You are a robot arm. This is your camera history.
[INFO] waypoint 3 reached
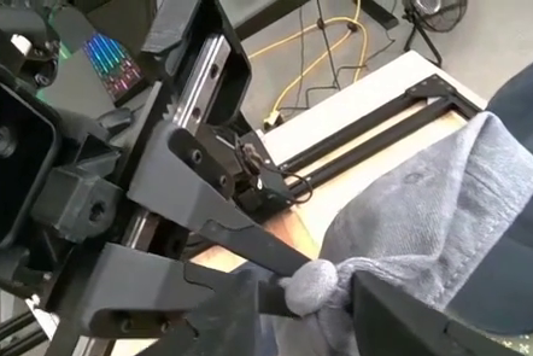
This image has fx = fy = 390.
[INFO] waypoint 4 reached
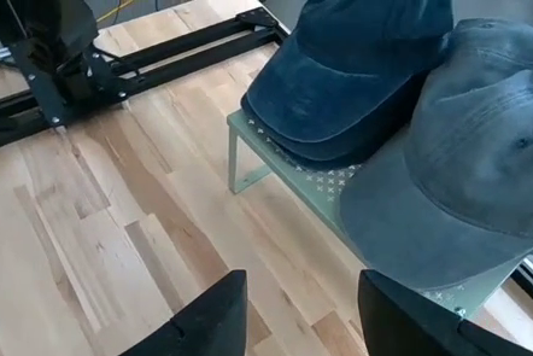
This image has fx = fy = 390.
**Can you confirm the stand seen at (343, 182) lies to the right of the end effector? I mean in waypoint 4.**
yep

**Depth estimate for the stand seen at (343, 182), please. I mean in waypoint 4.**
~0.411 m

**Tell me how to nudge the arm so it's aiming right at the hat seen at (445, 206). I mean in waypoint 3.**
0.047 m right, 0.014 m up

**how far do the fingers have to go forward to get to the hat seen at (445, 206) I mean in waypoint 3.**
~0.027 m

